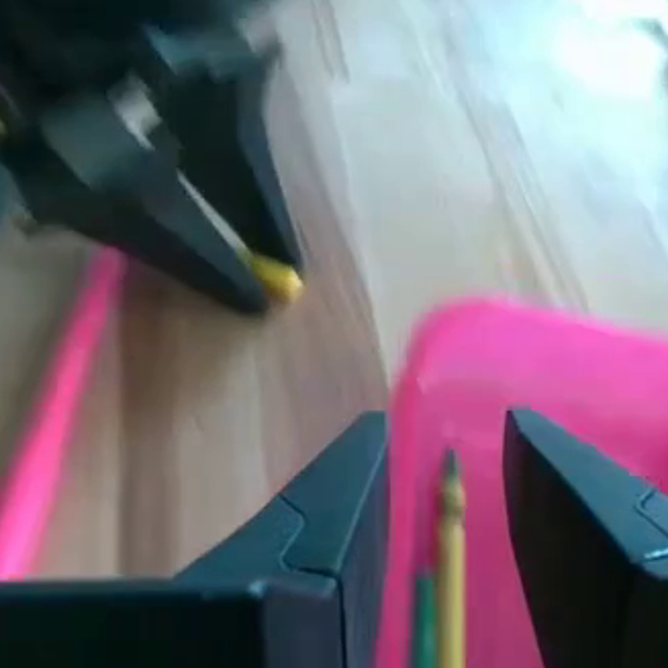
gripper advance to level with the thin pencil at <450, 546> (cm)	6
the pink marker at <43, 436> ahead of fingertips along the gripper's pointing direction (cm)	7
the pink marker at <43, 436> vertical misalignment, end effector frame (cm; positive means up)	-4
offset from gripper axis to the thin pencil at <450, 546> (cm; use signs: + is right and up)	(1, -7)
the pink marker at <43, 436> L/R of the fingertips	left
